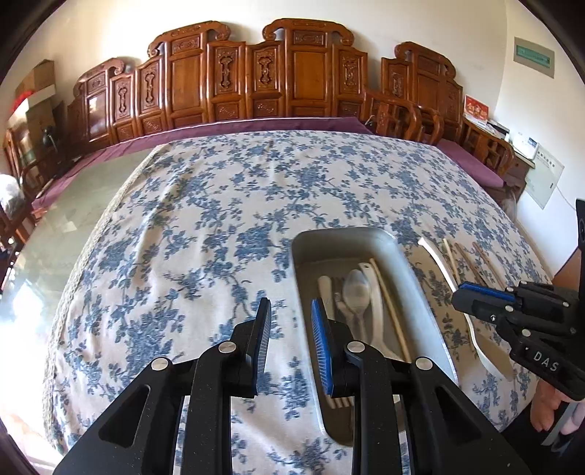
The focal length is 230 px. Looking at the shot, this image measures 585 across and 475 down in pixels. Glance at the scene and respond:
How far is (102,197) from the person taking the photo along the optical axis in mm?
385

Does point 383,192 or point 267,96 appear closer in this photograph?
point 383,192

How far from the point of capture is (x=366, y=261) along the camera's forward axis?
0.910 feet

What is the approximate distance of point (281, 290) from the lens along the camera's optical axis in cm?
25.1

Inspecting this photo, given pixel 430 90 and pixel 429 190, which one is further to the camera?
pixel 430 90

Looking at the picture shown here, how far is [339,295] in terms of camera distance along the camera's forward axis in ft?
0.750

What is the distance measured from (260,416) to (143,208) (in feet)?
1.268

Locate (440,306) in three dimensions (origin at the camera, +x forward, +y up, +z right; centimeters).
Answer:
(23.6, -7.4, 19.1)

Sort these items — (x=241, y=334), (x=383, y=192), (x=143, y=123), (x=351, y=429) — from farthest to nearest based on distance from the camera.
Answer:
1. (x=143, y=123)
2. (x=383, y=192)
3. (x=351, y=429)
4. (x=241, y=334)

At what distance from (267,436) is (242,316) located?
0.417 ft

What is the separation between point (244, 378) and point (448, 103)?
183.2cm

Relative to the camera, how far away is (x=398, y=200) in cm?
38.6

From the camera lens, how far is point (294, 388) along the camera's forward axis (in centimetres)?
17.8

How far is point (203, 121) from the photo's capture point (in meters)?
1.074

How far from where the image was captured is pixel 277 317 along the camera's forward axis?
0.228 metres

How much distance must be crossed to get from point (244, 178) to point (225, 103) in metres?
0.962

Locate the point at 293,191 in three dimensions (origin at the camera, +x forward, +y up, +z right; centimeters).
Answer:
(37.5, 9.7, 0.2)

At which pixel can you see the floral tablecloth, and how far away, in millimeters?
[219,219], 330 millimeters
